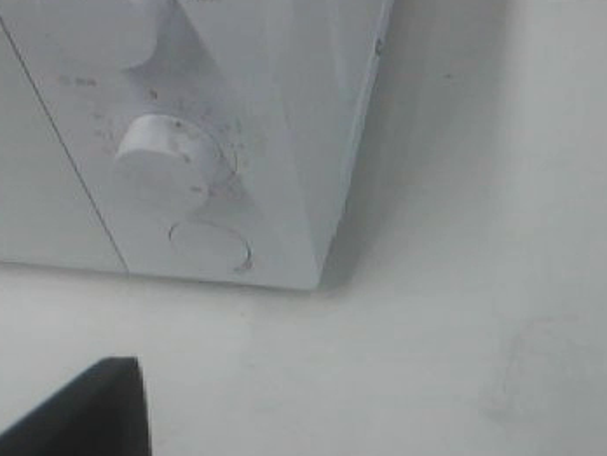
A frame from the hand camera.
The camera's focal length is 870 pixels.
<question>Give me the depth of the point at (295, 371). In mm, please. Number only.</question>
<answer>396</answer>
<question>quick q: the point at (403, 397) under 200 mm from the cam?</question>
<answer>no</answer>
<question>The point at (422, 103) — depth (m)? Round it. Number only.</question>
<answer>0.49</answer>
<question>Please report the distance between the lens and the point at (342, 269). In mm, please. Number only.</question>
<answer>428</answer>
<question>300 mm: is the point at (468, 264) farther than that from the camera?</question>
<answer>yes</answer>
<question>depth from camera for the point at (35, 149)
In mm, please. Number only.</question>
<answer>362</answer>
